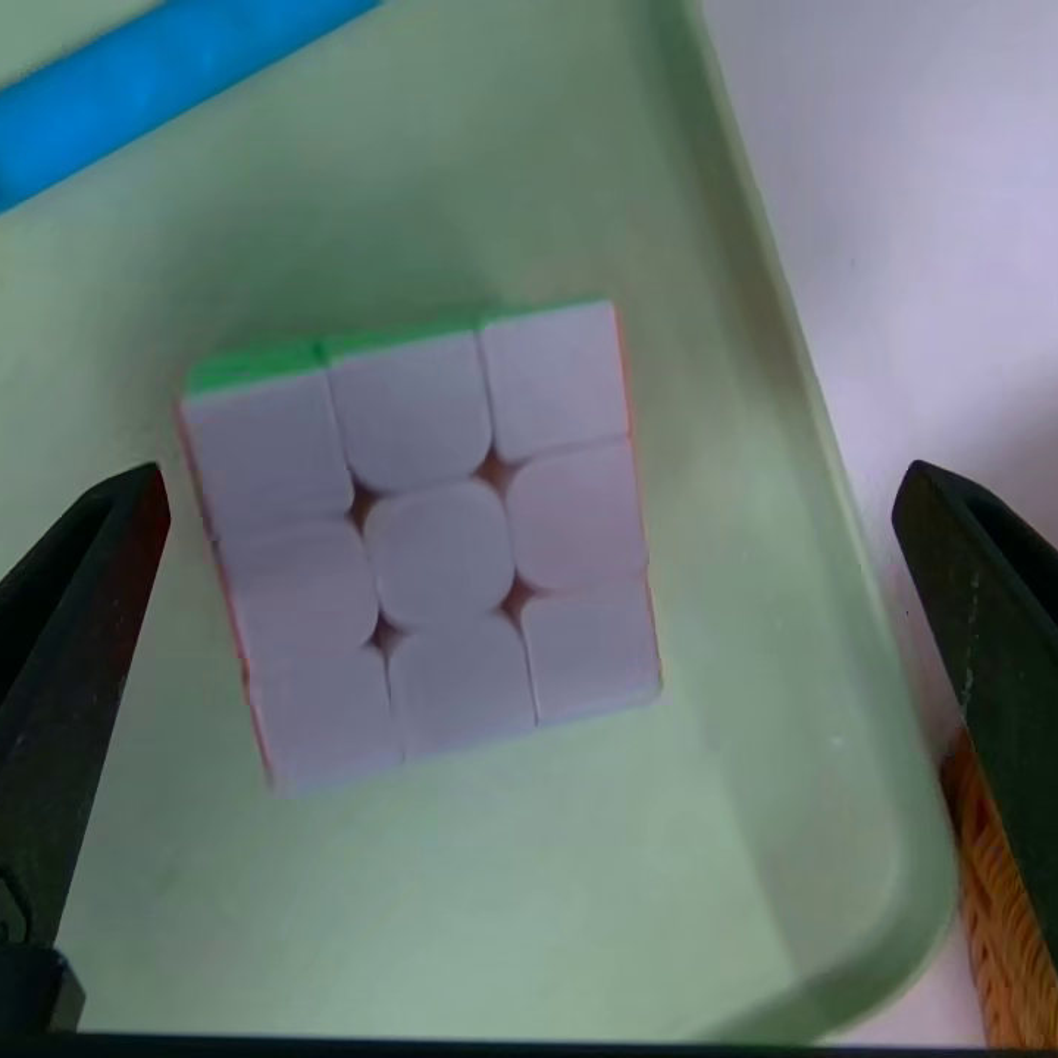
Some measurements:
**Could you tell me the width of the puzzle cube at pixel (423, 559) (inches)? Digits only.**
2.1

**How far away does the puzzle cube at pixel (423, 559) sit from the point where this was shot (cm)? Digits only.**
12.0

